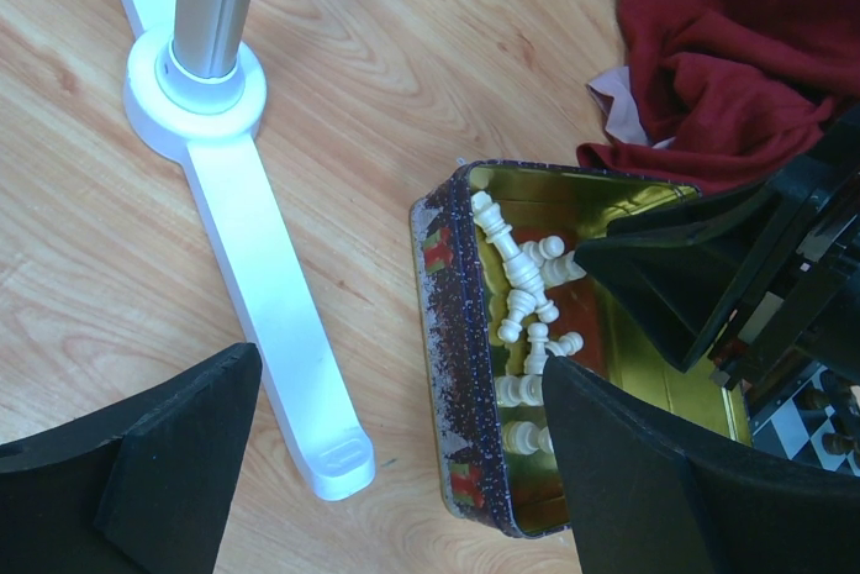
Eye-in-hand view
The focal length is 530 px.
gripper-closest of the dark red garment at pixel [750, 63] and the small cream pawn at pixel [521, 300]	the small cream pawn
